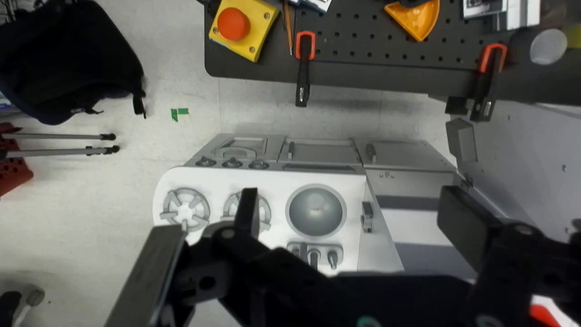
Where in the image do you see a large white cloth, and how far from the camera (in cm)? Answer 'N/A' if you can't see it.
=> N/A
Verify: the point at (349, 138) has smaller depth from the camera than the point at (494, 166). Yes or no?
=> No.
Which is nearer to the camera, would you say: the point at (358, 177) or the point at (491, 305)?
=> The point at (491, 305).
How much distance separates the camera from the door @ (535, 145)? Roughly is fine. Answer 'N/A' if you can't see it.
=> 51 cm.
